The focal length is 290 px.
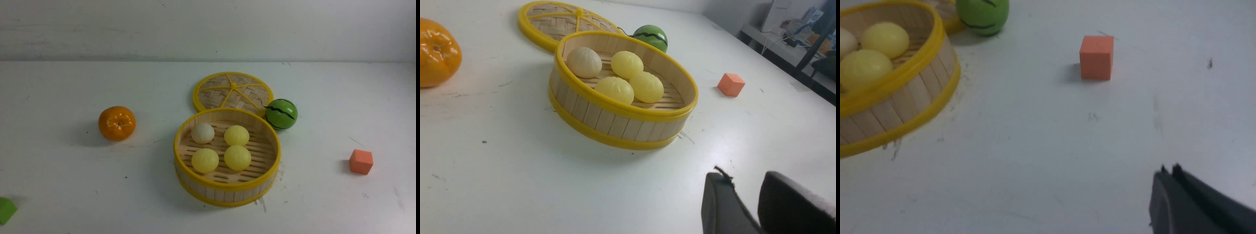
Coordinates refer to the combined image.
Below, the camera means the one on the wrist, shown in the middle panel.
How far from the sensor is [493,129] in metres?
0.35

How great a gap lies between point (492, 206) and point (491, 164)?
5.2 centimetres

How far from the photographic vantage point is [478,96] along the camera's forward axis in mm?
382

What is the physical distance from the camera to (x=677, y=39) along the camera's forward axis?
2.663 ft

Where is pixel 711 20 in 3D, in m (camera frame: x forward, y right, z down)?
(1.098, 0.303, -0.373)

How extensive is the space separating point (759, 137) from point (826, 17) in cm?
87.7

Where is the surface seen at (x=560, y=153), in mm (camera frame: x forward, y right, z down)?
(354, -83, 40)

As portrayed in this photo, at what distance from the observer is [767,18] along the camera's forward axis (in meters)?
1.20

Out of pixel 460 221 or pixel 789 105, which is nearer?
pixel 460 221

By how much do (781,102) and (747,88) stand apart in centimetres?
8.7

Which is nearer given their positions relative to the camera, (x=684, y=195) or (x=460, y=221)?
(x=460, y=221)

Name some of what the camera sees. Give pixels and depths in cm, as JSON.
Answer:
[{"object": "basket", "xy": [602, 119], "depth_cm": 37.5}]

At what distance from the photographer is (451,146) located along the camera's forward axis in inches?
12.28

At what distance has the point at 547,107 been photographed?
0.41 m

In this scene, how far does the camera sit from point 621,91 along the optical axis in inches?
15.49

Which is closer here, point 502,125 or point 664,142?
point 502,125

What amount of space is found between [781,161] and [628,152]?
0.28 meters

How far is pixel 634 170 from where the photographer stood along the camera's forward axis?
0.37 m
